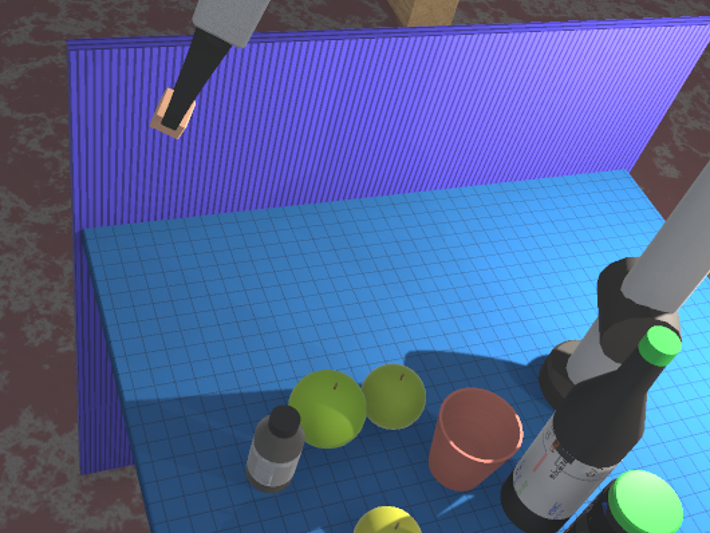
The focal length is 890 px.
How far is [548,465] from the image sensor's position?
87.0 centimetres

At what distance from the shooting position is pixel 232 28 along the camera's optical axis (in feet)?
2.438

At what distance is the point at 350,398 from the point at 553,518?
244 mm

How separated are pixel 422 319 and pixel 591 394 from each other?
331mm

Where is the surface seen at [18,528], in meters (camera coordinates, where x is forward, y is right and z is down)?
(1.458, -0.563, 0.438)

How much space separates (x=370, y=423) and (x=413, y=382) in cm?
7.5

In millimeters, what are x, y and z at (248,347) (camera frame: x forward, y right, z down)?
(1027, -124, 94)

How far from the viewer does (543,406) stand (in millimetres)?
1065

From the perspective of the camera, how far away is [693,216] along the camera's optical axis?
2.793 feet

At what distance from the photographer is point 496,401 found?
3.117 feet

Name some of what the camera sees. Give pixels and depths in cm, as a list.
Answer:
- bottle (586,438): 81.7 cm
- cup (474,434): 98.6 cm

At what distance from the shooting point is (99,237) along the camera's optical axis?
1.087 meters

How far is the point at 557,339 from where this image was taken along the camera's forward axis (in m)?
1.142

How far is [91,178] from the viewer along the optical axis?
1034 mm
